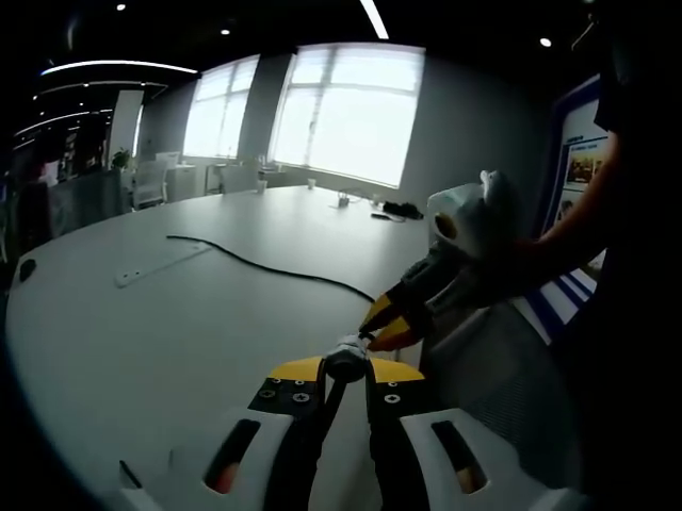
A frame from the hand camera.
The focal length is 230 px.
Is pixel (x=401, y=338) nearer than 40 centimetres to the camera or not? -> Yes.
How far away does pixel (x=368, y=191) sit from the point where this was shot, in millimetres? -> 2593 millimetres.
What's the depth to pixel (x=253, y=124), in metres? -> 2.97 metres.
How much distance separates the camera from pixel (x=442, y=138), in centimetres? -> 203 centimetres.
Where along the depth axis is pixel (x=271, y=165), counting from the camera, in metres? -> 3.02 metres.
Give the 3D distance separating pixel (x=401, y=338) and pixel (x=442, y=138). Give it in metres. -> 2.50 metres.
